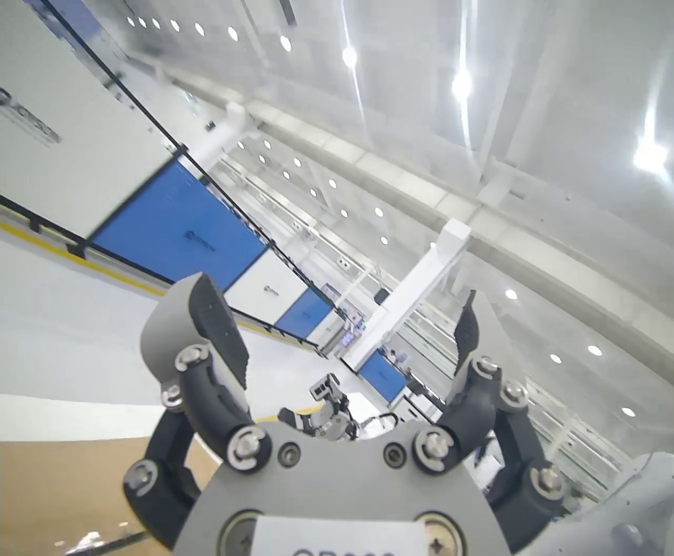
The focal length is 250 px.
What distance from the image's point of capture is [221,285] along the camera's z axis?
9.927 feet

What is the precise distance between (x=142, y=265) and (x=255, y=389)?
5.139 ft

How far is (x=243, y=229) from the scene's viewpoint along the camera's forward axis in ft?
9.09

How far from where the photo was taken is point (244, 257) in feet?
9.86

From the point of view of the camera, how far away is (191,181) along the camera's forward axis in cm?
211.9

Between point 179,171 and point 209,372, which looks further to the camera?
point 179,171

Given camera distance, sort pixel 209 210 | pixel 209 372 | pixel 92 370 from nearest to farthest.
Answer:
pixel 209 372
pixel 92 370
pixel 209 210

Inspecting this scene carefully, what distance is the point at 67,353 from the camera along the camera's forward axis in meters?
1.16

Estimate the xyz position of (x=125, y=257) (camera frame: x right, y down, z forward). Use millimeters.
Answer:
(-1902, -180, 2101)

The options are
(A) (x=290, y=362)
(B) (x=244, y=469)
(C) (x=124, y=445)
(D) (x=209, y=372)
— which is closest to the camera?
(B) (x=244, y=469)

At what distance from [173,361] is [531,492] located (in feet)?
0.34

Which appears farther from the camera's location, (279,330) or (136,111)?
(279,330)

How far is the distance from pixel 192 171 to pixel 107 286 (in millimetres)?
1141

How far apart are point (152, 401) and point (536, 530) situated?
182.3 cm

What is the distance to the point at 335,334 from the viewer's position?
20.011ft

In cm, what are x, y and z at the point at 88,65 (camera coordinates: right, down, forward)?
(-157.5, -131.2, 136.5)

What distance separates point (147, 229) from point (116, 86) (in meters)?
1.04

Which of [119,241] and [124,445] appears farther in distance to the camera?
[119,241]

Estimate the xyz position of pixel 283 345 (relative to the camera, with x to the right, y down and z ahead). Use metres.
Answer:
(-1.006, 1.135, 4.225)

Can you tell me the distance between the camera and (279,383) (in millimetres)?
2875

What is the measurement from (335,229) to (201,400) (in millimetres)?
7296

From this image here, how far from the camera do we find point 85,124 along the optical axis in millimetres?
1459

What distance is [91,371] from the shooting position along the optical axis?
119.2cm
